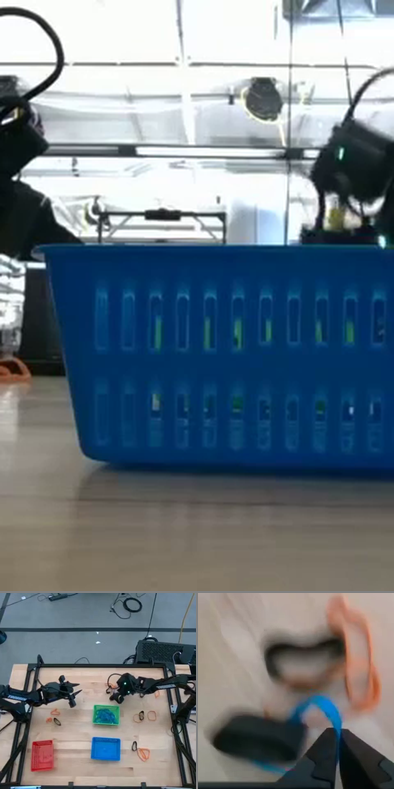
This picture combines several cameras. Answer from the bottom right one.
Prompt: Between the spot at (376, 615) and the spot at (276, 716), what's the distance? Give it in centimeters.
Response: About 10.0 cm.

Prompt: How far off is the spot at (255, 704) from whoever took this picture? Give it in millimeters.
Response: About 147 mm.

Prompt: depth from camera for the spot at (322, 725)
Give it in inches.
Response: About 5.3 in.

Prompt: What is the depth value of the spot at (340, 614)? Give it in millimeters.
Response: About 156 mm.

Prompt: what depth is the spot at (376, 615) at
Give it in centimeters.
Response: About 15.2 cm.

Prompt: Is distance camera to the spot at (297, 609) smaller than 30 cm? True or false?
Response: True.

